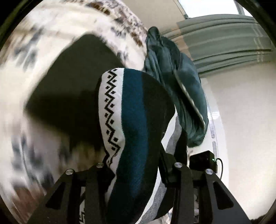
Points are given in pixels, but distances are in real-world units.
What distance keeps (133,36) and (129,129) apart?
0.571 meters

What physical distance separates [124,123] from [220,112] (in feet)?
4.367

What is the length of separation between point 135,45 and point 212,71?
146.3 cm

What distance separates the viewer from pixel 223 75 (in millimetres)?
1123

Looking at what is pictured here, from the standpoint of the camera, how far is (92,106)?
0.184m

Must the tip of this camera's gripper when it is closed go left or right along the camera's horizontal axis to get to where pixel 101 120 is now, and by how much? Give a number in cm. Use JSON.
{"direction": "left", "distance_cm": 3.0}

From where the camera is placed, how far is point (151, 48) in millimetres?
560

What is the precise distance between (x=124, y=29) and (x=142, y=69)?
23.9 cm

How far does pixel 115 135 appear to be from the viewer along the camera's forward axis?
7.7cm

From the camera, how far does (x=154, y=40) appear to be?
0.603 metres

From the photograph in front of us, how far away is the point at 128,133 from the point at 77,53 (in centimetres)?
19.7

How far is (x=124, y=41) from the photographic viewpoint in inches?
14.72

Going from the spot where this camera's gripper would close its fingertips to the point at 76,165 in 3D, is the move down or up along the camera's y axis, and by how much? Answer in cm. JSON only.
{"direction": "down", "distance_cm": 5.1}

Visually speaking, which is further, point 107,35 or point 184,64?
point 184,64

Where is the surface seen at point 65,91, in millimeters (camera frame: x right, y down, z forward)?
(-123, -41, 139)

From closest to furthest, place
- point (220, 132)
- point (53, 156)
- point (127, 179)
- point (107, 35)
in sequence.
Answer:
point (127, 179) → point (53, 156) → point (107, 35) → point (220, 132)

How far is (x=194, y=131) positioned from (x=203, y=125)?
0.194ft

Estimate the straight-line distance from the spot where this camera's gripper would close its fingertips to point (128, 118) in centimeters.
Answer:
6.3

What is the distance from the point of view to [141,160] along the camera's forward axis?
7.0 cm

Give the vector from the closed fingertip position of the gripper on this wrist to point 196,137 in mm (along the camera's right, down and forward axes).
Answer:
(337, 90, 432)

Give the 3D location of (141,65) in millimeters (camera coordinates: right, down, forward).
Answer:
(9, -237, 454)

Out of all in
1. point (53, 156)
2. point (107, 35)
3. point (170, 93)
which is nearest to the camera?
point (53, 156)

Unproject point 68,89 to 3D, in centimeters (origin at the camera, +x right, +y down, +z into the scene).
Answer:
(-12.0, -4.5, 14.4)

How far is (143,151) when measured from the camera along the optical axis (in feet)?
0.240

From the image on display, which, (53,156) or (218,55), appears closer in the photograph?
(53,156)

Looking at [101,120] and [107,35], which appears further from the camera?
[107,35]

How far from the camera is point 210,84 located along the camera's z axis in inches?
48.04
